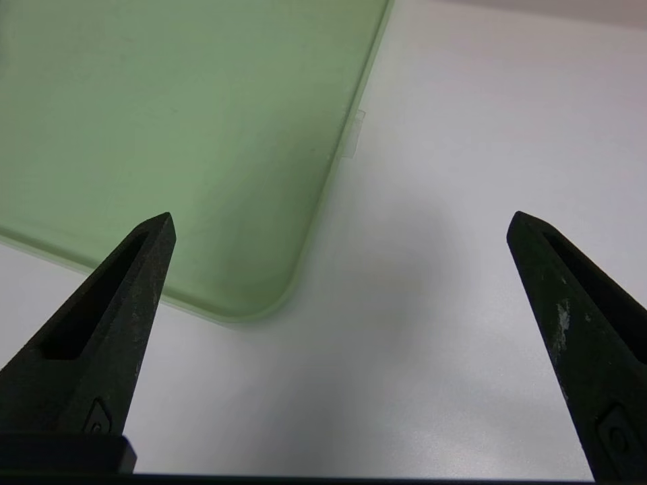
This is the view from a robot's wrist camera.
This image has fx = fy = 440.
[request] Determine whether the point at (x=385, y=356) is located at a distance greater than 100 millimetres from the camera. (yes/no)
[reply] yes
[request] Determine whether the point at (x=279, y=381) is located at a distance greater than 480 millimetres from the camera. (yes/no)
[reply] no
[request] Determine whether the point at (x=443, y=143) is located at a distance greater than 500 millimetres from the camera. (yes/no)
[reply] no
